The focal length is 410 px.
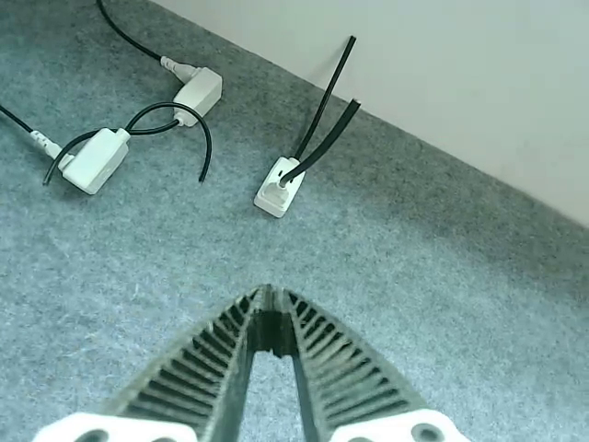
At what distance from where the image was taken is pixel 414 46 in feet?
1.164

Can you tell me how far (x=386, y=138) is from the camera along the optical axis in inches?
17.84

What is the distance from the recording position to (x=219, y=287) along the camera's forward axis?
0.346 metres

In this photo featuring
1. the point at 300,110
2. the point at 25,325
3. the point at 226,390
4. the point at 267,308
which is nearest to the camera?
the point at 226,390

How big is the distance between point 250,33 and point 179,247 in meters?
0.214

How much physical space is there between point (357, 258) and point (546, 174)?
227mm

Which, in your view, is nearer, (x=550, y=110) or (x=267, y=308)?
(x=267, y=308)

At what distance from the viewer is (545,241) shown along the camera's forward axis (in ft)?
1.518

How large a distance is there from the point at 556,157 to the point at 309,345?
41.1 centimetres

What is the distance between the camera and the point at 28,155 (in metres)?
0.343

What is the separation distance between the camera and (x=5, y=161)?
33.5 cm

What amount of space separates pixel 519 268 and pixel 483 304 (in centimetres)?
6.6

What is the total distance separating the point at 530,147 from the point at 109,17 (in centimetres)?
43.6

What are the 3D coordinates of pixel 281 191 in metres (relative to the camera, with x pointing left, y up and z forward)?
(0.022, 0.026, 0.360)

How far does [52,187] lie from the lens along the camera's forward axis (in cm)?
33.8

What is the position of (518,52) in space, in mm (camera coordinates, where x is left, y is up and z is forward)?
(-168, 134, 330)

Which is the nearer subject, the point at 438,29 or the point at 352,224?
the point at 438,29

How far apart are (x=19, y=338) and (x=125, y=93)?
0.741 ft

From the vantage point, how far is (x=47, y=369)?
29.1 centimetres

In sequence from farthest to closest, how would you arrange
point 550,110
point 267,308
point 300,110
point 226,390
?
point 300,110, point 550,110, point 267,308, point 226,390

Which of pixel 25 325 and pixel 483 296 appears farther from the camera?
pixel 483 296

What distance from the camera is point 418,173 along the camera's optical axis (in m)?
0.448

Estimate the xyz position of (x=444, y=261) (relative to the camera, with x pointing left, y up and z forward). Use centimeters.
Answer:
(-13.8, -3.9, 41.7)
